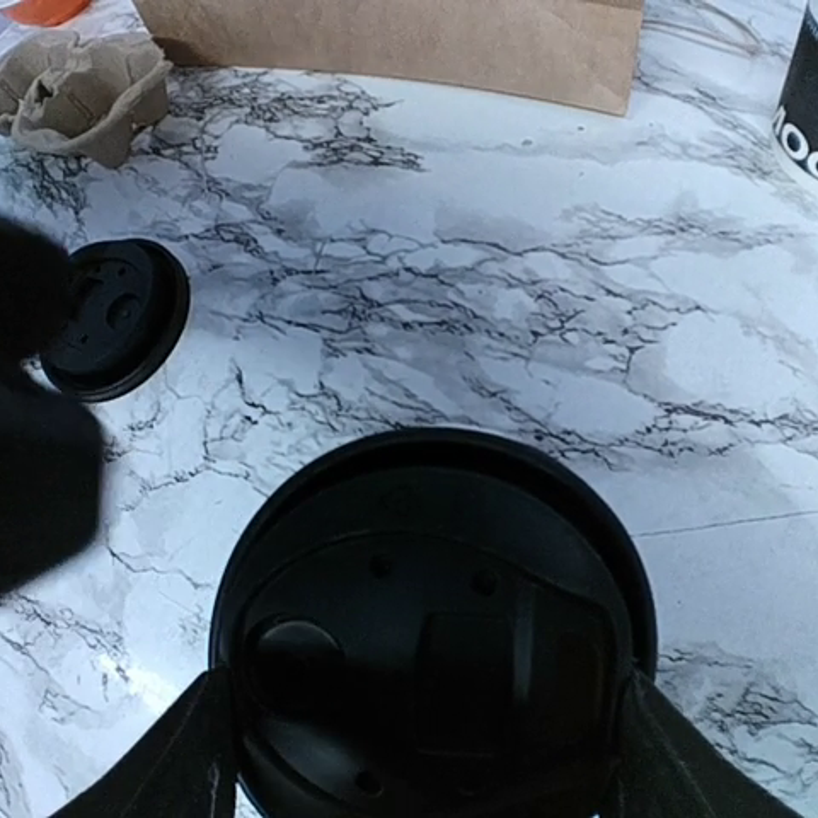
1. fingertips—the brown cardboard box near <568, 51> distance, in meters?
0.297 meters in a straight line.
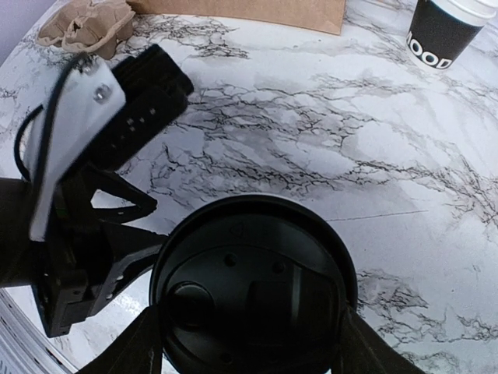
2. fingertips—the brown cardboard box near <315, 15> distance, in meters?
0.312 meters in a straight line.
